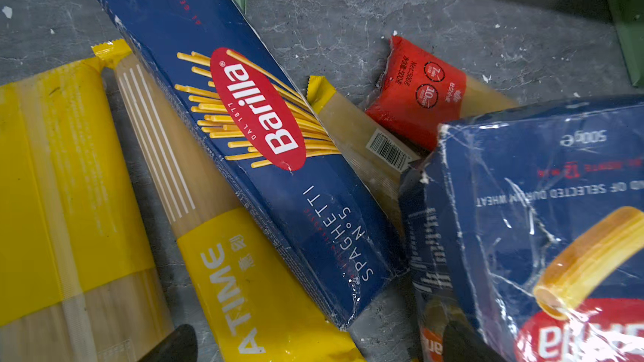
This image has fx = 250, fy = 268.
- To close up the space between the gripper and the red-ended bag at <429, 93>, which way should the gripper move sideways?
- Right
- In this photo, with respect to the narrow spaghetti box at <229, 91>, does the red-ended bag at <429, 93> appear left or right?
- Right
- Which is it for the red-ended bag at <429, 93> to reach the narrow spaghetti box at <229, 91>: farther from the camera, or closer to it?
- Closer
